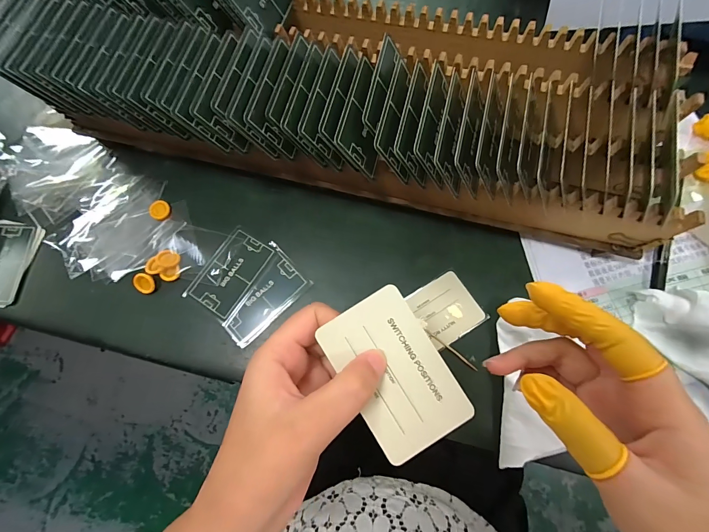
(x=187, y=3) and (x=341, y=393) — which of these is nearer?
(x=341, y=393)

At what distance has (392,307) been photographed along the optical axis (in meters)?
0.18

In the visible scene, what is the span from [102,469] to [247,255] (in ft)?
3.77

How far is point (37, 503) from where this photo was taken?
94.1 centimetres

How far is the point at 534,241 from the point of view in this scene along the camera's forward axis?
0.31 m

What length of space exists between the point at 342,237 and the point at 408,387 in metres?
0.19

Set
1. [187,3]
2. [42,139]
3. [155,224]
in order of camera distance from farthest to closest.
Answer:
[42,139] > [155,224] > [187,3]

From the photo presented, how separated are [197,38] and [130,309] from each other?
0.25 metres

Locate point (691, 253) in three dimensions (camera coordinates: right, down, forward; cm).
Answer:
(31.9, -1.2, 30.6)

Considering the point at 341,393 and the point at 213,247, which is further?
the point at 213,247

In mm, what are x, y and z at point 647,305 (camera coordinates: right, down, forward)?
(259, 35, 286)

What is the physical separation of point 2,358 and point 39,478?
16.70 inches

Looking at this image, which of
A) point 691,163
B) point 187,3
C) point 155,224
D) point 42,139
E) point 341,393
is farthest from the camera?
point 42,139

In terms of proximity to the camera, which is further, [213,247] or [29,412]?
[29,412]

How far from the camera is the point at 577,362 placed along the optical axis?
192 millimetres

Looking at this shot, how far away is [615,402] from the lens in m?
0.17

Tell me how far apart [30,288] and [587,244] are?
544mm

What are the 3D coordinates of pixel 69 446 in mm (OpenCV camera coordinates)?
(-863, 546, 977)

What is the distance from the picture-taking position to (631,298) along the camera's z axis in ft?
0.97

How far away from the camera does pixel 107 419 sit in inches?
38.94

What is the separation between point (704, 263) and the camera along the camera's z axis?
303 mm

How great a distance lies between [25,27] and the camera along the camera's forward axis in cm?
26.8

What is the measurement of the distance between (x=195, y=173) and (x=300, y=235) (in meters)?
0.13
